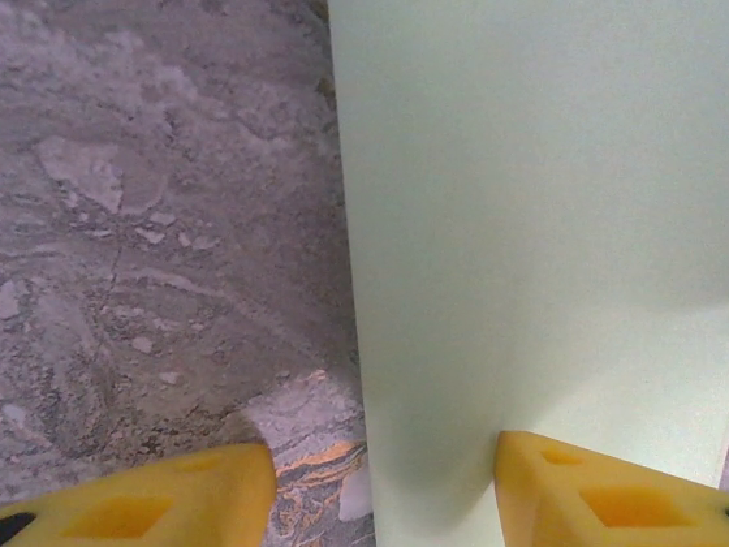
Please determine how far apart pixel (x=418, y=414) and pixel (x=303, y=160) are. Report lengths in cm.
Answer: Around 5.0 cm
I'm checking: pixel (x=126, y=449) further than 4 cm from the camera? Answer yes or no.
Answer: Yes
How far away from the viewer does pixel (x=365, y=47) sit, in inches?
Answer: Around 2.7 in
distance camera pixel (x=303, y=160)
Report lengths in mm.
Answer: Around 72 mm
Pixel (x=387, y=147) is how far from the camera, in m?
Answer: Around 0.074 m
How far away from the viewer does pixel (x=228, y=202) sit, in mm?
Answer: Around 71 mm
